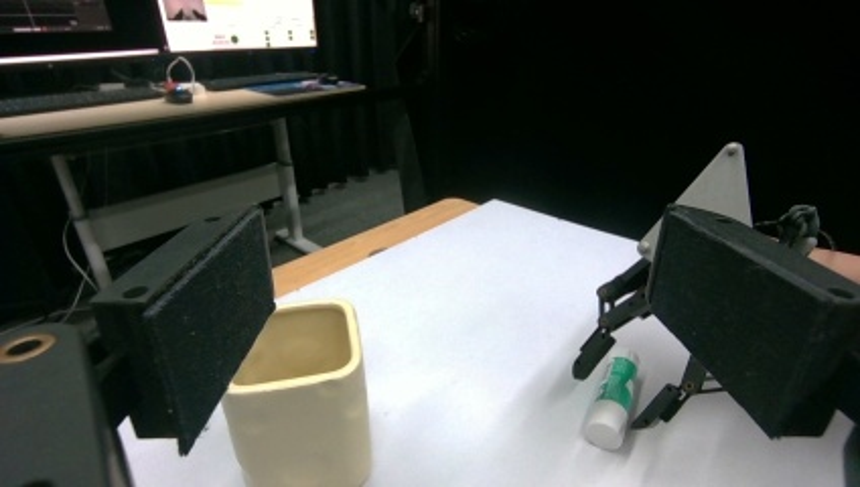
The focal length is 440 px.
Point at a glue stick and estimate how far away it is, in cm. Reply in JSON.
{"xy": [607, 419], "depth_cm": 31.9}
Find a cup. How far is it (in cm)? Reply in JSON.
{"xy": [295, 402], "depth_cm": 24.3}
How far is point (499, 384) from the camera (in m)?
0.384
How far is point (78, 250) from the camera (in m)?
1.595
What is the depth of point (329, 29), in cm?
231.9
